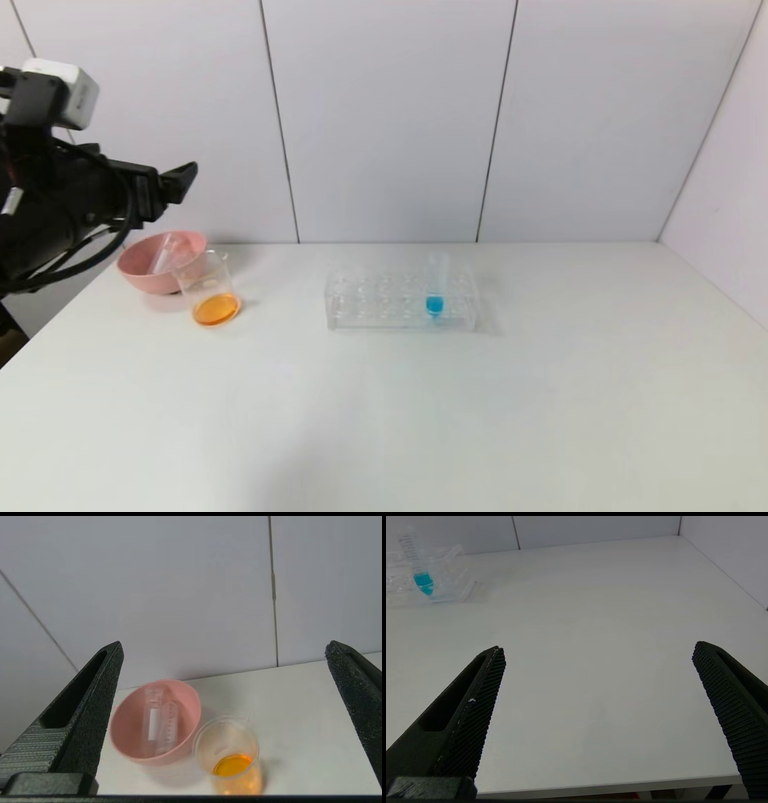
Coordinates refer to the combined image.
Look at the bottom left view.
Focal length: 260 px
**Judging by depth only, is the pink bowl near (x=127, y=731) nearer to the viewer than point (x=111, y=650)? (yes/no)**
No

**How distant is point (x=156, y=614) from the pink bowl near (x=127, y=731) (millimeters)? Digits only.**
202

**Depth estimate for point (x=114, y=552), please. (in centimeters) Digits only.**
38

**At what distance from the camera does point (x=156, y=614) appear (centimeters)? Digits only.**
44

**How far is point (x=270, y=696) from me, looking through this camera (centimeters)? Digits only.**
46

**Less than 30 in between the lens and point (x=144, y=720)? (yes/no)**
Yes

